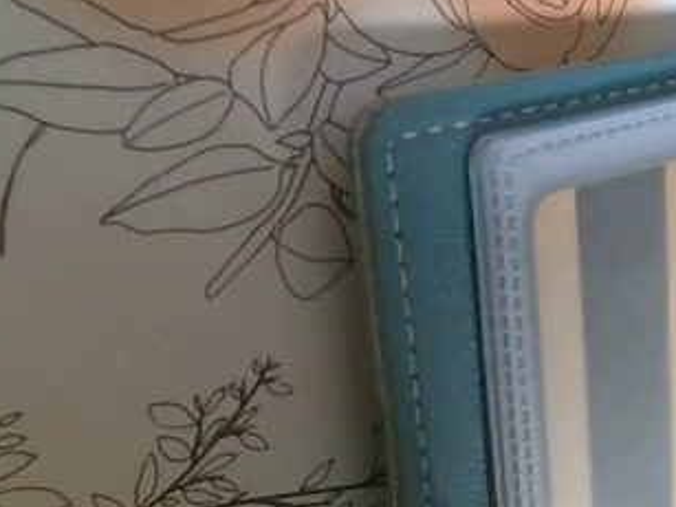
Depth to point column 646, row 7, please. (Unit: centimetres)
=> approx. 10.3 centimetres
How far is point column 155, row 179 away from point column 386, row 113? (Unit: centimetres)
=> approx. 2.3 centimetres
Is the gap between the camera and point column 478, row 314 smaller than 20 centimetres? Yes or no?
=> yes
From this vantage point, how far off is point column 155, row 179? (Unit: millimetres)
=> approx. 81 millimetres
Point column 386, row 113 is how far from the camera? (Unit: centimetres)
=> approx. 8.2 centimetres
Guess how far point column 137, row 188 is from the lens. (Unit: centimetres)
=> approx. 8.0 centimetres
